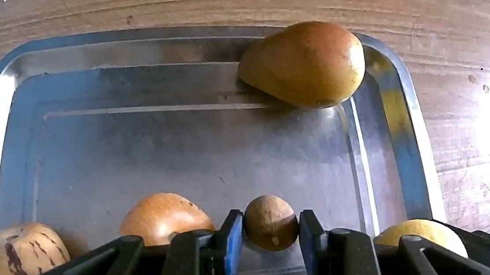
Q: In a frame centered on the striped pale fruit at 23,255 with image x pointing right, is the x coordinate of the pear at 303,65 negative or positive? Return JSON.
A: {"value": "positive"}
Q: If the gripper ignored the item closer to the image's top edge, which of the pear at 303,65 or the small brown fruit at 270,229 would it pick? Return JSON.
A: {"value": "the small brown fruit"}
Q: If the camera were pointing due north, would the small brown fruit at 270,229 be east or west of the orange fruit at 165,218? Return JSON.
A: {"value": "east"}
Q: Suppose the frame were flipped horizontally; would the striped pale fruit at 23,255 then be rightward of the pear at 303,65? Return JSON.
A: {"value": "yes"}
